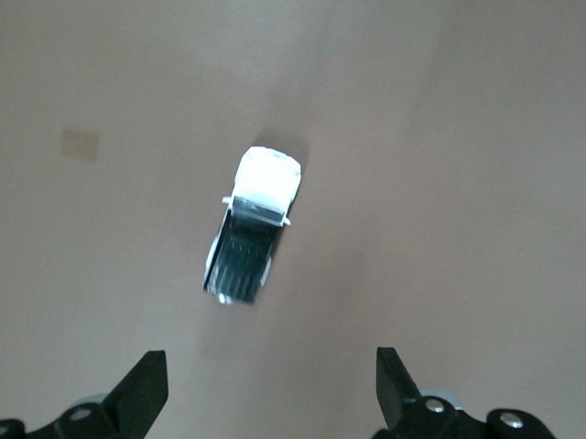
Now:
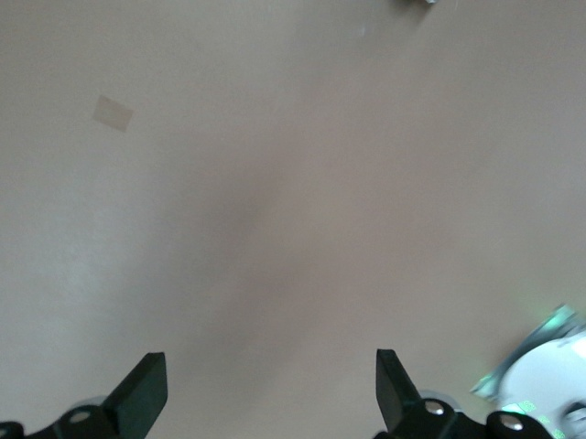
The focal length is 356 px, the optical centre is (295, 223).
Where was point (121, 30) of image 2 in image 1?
[66, 53]
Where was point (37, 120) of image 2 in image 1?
[8, 170]
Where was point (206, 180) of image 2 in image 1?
[195, 194]
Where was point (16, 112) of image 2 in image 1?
out of view
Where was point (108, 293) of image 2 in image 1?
[122, 349]
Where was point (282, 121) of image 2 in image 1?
[262, 102]
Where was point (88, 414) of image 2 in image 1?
on the gripper
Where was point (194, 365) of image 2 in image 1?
[240, 424]
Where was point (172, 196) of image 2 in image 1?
[162, 221]
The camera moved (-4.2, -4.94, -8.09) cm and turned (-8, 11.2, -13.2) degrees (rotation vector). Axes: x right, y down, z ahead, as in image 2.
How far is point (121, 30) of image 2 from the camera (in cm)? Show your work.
Match in image 1: (66, 53)
Lens distortion: small
Corrected for the turn = (66, 53) rotated by (8, -11.2, 13.2) degrees = (-12, -121)
Parallax in y = -121 - 30 = -151 px
Pixels from centre = -121 - 223 = -344 px
Depth = (focal length * move down - pixels from centre * move ahead) / parallax = (356 * (-4.94) - (-344) * (-8.09)) / (-151) = (-1758.64 - 2782.96) / (-151) = -4541.6 / (-151) = 30.1 cm
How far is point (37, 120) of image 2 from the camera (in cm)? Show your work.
Match in image 1: (8, 170)
Lens distortion: small
Corrected for the turn = (8, 170) rotated by (8, -11.2, 13.2) degrees = (-117, 8)
Parallax in x = -117 - 37 = -154 px
Pixels from centre = -117 - 295 = -412 px
Depth = (focal length * move right - pixels from centre * move ahead) / parallax = (356 * (-4.2) - (-412) * (-8.09)) / (-154) = (-1495.2 - 3333.08) / (-154) = -4828.28 / (-154) = 31.4 cm
